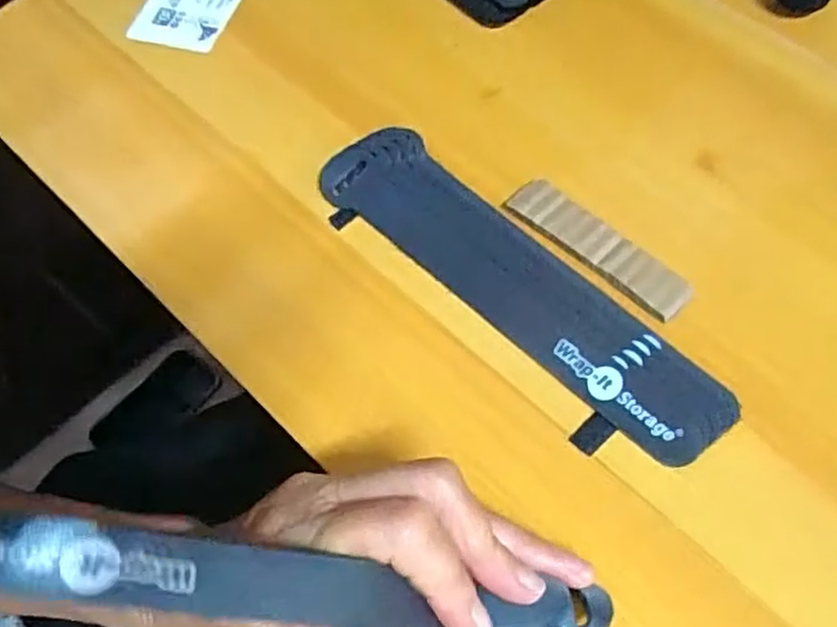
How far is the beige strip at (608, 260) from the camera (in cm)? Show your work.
Edge pixels: (518, 189), (683, 308)
Real span ≈ 8.6 cm
Span in the image = √((683 - 518)² + (308 - 189)²) = 203 px
Focal length ≈ 710 px
Depth = focal length · real span / span in the image = 710 · 8.6 / 203 = 30.1 cm
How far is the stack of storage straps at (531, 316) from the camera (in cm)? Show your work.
Edge pixels: (332, 156), (699, 458)
Real span ≈ 19.8 cm
Span in the image = √((699 - 332)² + (458 - 156)²) = 475 px
Depth = focal length · real span / span in the image = 710 · 19.8 / 475 = 29.6 cm
